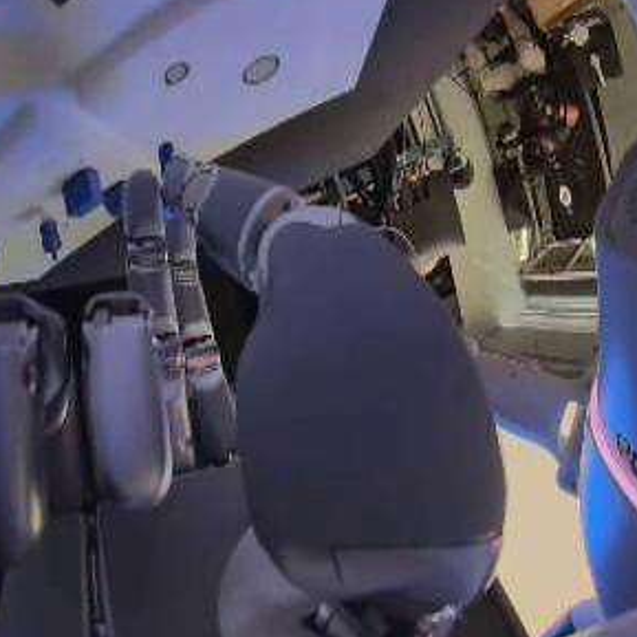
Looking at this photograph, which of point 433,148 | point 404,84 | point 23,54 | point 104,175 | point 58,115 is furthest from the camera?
point 433,148

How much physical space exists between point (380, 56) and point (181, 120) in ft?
0.53

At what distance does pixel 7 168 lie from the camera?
3.18 inches

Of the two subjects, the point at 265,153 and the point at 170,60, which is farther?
the point at 265,153

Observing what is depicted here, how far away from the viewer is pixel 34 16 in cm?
4.1

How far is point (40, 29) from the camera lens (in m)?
0.05

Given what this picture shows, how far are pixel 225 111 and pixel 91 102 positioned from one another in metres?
0.09

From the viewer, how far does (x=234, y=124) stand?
18.9 cm

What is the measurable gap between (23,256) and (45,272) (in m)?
0.09

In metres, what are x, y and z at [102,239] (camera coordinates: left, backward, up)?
(0.235, -0.263, 0.069)

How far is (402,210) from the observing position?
146.1 cm

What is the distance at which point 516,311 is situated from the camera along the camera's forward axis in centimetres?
293.6

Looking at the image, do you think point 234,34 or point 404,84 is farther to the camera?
point 404,84

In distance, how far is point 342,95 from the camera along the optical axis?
24.4 cm

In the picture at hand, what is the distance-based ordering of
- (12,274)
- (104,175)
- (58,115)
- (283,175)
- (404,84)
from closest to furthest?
(58,115) → (104,175) → (12,274) → (404,84) → (283,175)

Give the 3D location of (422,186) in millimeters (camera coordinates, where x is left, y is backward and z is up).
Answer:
(-554, -1460, 530)

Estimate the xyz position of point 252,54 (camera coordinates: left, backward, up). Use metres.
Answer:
(0.029, -0.125, 0.108)

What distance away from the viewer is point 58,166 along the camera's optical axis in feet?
0.35

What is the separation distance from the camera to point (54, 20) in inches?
1.86

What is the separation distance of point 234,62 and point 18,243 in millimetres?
199

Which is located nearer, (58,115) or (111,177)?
(58,115)

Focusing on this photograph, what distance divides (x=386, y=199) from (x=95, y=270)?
0.65 metres

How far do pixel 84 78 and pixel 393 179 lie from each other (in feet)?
2.31
